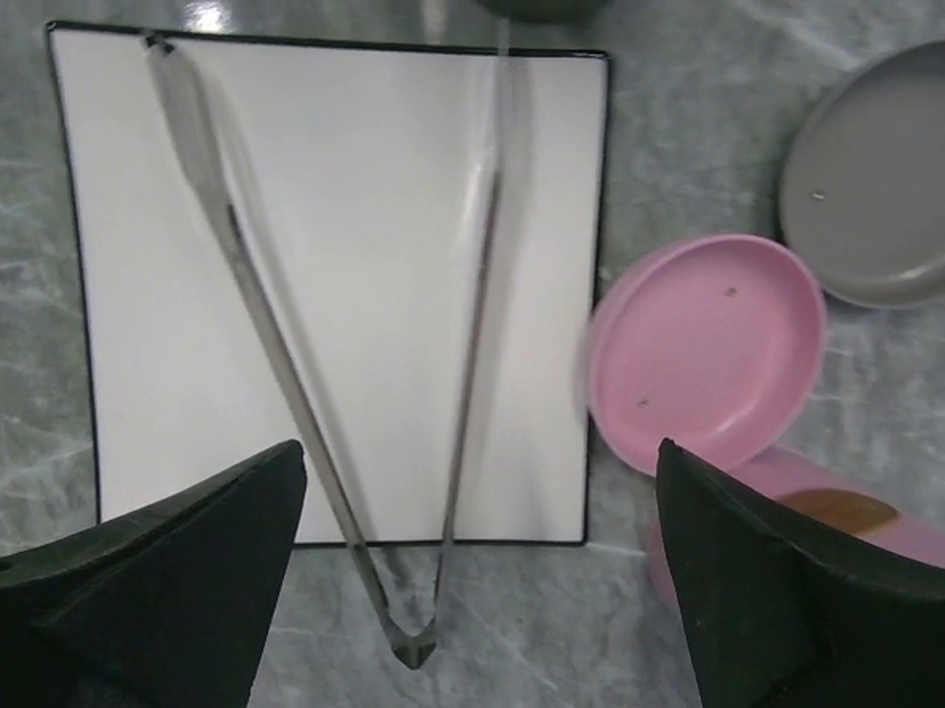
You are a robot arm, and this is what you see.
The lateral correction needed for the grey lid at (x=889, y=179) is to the right.
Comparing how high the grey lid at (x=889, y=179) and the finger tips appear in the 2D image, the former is higher.
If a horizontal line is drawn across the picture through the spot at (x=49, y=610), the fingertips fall above it.
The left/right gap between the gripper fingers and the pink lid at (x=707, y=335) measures 4.0 in to the right.
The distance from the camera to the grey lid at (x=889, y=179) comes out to 11.6 in.
